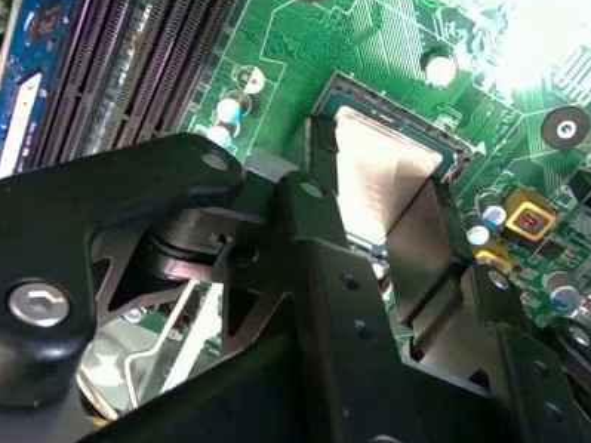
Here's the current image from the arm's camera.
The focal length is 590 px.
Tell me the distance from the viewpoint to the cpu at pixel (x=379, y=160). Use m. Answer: Around 0.152 m.
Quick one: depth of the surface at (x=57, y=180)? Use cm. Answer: 8.6 cm.
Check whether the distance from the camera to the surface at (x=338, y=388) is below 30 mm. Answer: Nope
